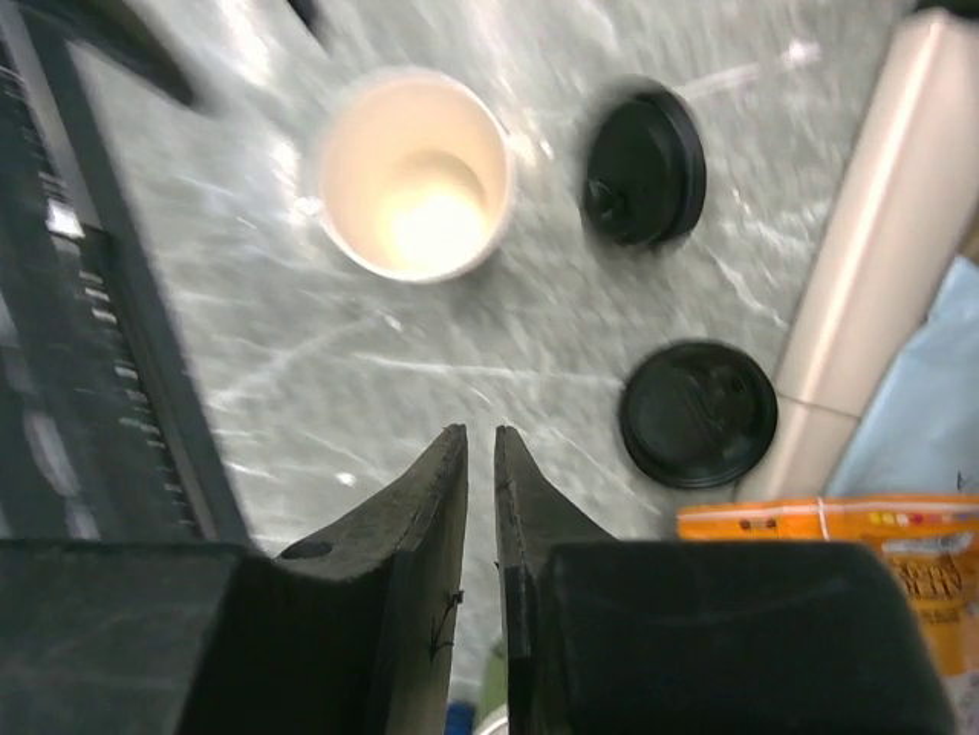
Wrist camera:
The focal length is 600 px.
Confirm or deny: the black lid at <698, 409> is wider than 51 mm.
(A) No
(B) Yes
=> (B) Yes
